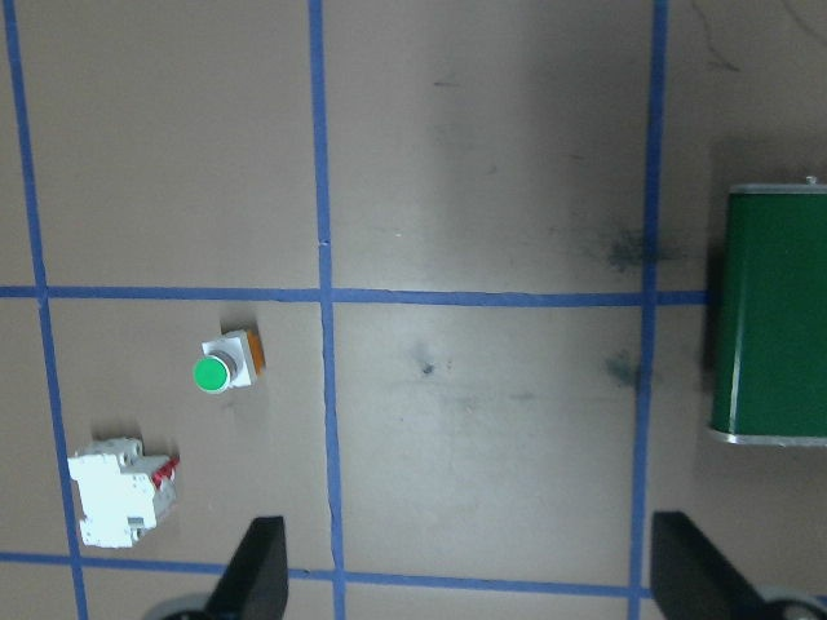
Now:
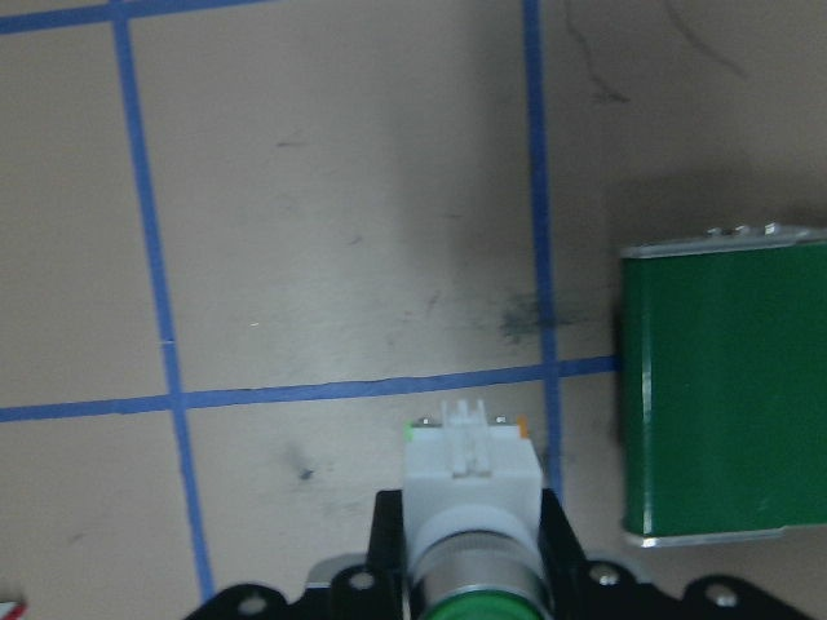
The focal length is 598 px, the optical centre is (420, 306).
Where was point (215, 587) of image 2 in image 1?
[341, 460]
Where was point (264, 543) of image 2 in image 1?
[383, 425]
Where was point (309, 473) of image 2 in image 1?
[431, 368]
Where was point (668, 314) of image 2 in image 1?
[765, 242]
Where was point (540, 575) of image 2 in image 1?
on the gripper
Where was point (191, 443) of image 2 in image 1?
[334, 333]
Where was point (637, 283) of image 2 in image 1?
[741, 214]
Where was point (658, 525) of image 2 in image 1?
[742, 423]
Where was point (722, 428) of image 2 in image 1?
[802, 344]
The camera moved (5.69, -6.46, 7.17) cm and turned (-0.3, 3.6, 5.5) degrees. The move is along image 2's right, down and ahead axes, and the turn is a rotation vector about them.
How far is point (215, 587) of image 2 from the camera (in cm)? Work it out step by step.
Match in image 1: (341, 460)
Lens distortion: small
With the camera's turn undone = (341, 460) rotated by (0.3, -3.6, -5.5) degrees = (318, 467)
Shift in y = 467 − 587 = -120 px
Pixels from centre = 467 − 306 = 161 px
Depth = (focal length × move down − pixels from centre × move ahead) / shift = (598 × (-6.46) − 161 × 7.17) / (-120) = (-3863.08 − 1154.37) / (-120) = -5017.45 / (-120) = 41.8 cm
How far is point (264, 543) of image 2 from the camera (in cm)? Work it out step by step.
Match in image 1: (383, 425)
Lens distortion: small
With the camera's turn undone = (383, 425) rotated by (0.3, -3.6, -5.5) degrees = (357, 427)
Shift in y = 427 − 543 = -116 px
Pixels from centre = 427 − 306 = 121 px
Depth = (focal length × move down − pixels from centre × move ahead) / shift = (598 × (-6.46) − 121 × 7.17) / (-116) = (-3863.08 − 867.57) / (-116) = -4730.65 / (-116) = 40.8 cm
